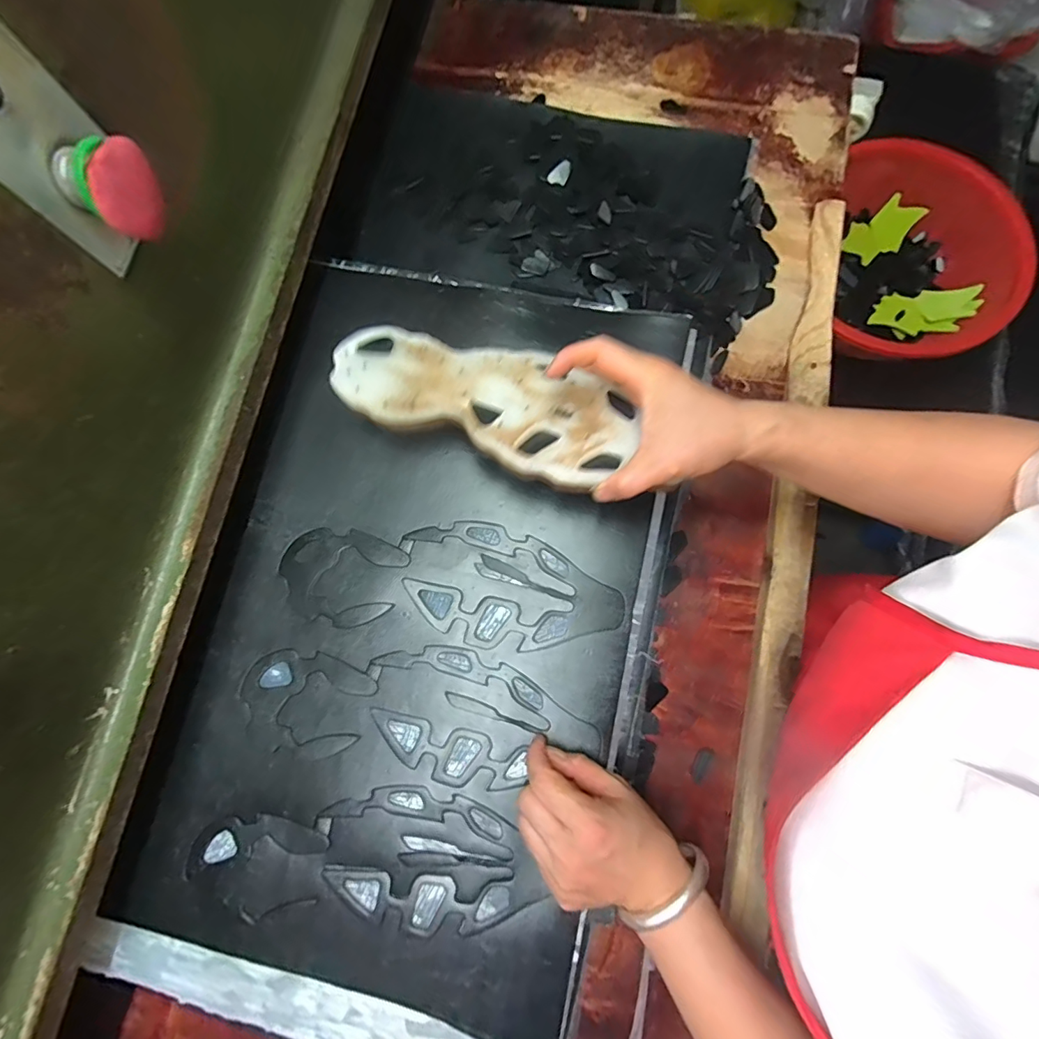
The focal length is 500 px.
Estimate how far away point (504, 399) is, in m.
0.361
